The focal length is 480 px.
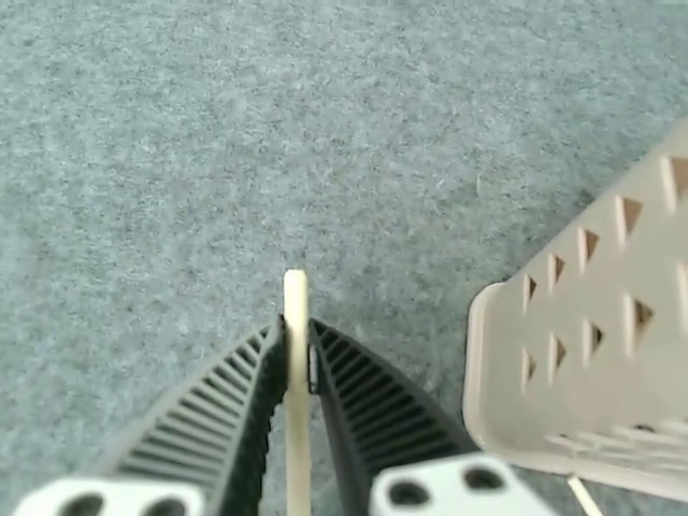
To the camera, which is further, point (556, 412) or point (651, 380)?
point (556, 412)

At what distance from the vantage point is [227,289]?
0.200m

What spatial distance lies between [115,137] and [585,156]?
0.228 meters

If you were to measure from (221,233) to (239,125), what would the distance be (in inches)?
2.37

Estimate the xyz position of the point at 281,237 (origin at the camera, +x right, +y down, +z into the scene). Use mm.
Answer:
(-27, -10, 213)

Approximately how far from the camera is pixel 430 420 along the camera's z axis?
0.297 ft

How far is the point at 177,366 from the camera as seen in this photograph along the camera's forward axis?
18.5 cm

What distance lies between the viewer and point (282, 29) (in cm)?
26.7

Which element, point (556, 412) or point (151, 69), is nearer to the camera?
point (556, 412)

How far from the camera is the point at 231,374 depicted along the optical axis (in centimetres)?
10.2

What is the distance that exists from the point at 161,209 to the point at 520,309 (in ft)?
0.502

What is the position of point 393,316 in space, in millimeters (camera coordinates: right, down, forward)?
(22, 23, 202)

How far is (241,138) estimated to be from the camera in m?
0.233

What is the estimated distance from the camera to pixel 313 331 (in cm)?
12.4

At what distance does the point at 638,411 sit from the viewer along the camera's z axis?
3.86 inches

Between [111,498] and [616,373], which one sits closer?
[111,498]

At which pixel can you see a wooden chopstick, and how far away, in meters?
(295,407), 0.128 meters

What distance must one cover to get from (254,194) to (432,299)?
93 mm
